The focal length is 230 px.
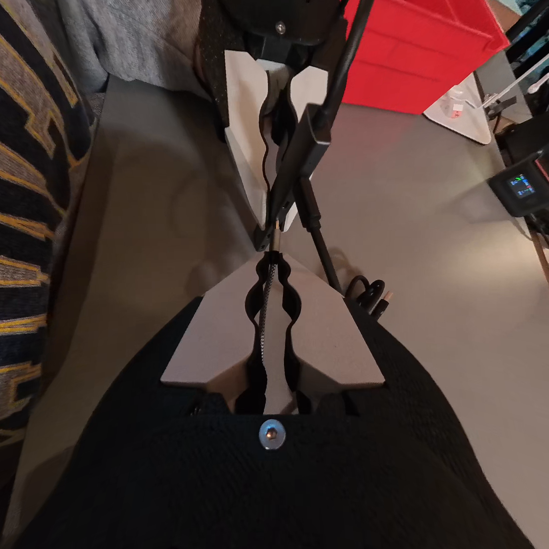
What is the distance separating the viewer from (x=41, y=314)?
0.396 ft

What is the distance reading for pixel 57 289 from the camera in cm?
15.0

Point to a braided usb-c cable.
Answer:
(266,303)

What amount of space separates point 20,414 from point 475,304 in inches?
16.17

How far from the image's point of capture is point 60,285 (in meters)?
0.15

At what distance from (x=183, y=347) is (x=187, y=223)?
0.456 ft

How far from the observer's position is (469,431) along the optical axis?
0.22 m

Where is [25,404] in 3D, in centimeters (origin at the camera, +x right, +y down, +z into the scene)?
(-13.4, 7.0, 12.4)

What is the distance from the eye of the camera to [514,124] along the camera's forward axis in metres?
0.47

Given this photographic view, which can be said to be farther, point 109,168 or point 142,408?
point 109,168

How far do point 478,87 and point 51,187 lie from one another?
699mm

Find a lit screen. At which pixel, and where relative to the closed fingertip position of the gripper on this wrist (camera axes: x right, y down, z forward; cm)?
(519,190), offset (36.0, -11.0, 18.5)

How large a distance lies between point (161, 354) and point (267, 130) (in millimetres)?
252

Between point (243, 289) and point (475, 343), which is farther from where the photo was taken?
point (475, 343)

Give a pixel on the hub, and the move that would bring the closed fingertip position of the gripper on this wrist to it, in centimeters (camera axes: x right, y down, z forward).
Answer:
(300,166), offset (1.2, -3.7, -4.5)

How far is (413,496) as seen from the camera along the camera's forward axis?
42 millimetres

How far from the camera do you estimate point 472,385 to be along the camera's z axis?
0.24 metres

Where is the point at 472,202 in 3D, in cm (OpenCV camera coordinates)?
(28.8, -10.6, 33.6)

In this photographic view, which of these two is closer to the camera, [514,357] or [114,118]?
[114,118]

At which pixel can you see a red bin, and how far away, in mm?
(416,59), 252 mm

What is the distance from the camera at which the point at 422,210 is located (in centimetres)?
29.4
